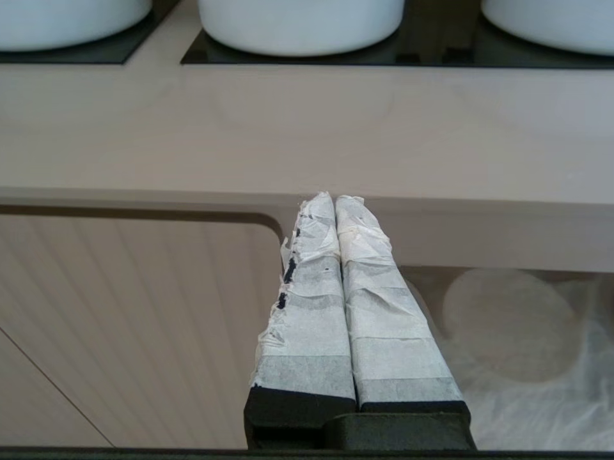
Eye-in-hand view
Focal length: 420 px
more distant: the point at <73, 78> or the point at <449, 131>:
The point at <73, 78>.
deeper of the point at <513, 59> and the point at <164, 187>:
The point at <513, 59>.
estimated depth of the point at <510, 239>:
41.0 centimeters.
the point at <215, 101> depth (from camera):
50.3 centimeters.
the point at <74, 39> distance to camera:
60.6 centimeters.
